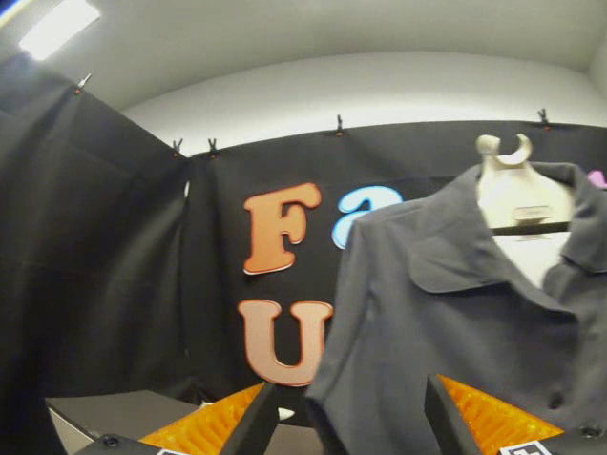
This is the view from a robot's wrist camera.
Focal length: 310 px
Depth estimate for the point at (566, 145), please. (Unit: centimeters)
~79.4cm
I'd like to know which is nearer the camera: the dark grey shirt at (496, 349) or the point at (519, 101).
The dark grey shirt at (496, 349)
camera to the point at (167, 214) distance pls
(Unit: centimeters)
~121.7cm
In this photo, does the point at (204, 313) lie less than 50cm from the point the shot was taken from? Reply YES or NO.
NO
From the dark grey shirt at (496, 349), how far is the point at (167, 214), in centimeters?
~125.9cm
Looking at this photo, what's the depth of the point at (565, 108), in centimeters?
~128.8cm
